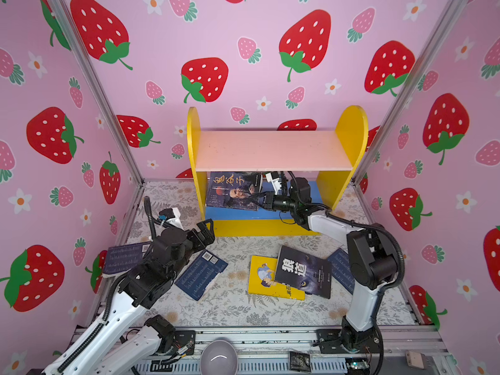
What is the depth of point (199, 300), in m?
0.830
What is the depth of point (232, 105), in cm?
97.7
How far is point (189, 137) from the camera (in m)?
0.639
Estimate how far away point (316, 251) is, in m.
0.973
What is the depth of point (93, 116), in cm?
90.9
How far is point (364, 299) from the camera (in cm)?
57.4
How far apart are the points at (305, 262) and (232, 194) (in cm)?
39.5
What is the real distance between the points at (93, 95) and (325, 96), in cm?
92.3
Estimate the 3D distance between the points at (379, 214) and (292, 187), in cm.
63.2
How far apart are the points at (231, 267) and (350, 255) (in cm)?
50.0
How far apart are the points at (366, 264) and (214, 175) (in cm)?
61.3
